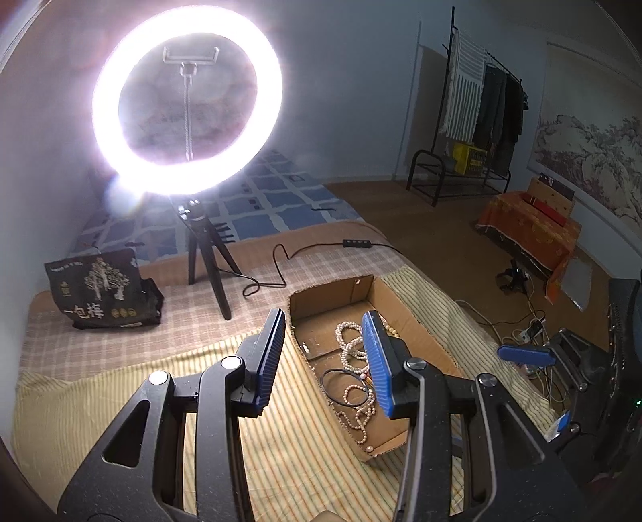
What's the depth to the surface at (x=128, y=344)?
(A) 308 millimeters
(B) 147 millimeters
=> A
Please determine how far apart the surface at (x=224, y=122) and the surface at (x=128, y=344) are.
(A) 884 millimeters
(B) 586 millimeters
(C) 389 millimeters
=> C
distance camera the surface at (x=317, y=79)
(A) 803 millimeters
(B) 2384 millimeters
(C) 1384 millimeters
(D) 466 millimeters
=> C
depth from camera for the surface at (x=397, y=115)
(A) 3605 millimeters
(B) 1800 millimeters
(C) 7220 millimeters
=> B
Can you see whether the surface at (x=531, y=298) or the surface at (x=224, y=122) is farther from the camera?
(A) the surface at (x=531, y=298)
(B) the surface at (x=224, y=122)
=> A
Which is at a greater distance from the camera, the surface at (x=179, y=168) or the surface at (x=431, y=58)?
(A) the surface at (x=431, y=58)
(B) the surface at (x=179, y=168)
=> A
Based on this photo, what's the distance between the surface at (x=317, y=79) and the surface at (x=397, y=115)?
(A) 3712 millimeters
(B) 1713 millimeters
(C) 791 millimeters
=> C
